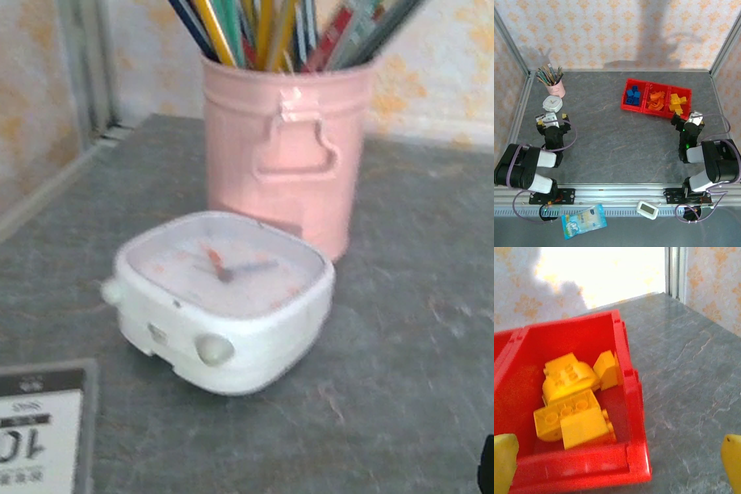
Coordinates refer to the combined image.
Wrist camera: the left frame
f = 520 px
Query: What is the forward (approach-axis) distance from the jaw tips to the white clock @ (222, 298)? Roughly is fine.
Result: That'd be 13 centimeters.
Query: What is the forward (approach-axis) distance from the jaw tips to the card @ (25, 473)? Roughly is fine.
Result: That'd be 7 centimeters.
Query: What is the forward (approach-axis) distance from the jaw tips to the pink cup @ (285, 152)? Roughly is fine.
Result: That'd be 19 centimeters.
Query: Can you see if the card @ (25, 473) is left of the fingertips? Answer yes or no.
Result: yes
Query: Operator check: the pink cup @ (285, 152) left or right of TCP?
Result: Pretty sure it's right.
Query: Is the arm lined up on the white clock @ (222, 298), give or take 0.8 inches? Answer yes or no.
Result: no
